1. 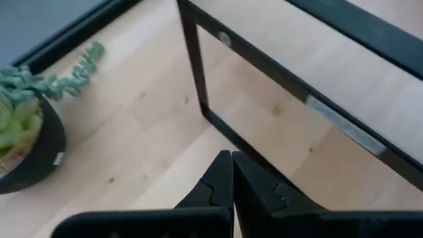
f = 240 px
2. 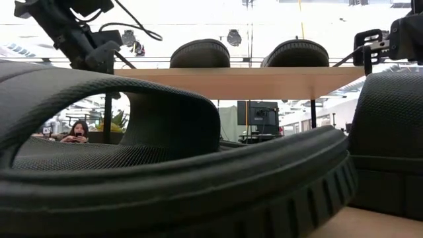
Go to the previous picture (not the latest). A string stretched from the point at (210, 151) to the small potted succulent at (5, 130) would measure 16.9 centimetres.
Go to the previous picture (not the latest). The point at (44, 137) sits 20.2 centimetres from the camera.
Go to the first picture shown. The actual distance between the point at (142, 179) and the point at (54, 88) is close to 12.8 centimetres.
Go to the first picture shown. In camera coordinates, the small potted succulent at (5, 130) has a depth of 18.0 centimetres.
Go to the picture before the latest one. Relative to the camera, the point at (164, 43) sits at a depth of 30.2 centimetres.
